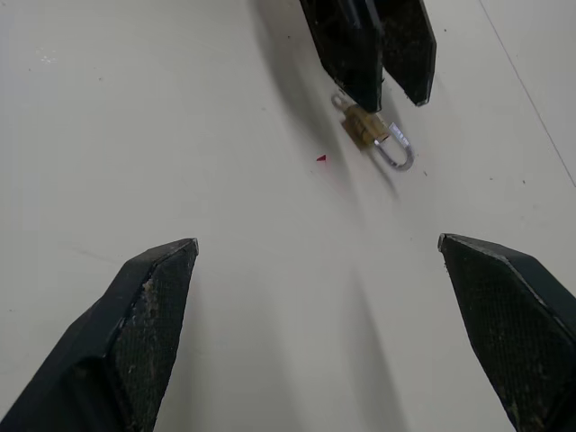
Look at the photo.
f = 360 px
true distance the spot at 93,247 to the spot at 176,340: 7cm.
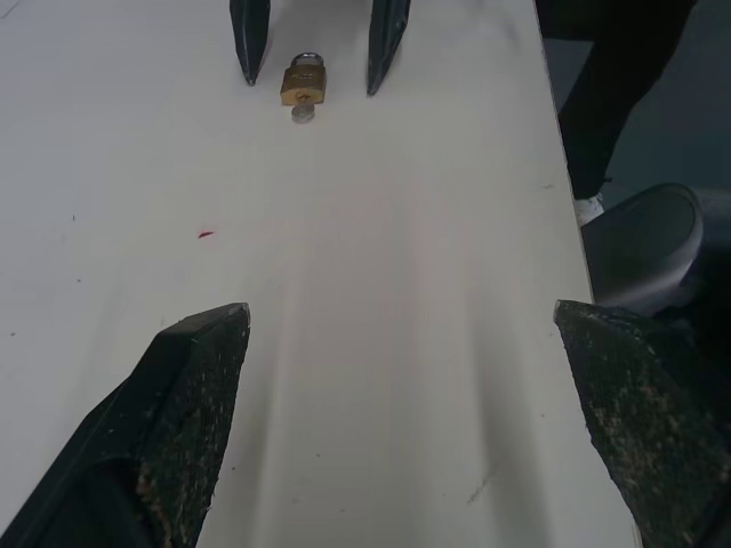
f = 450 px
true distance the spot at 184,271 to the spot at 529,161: 17cm.
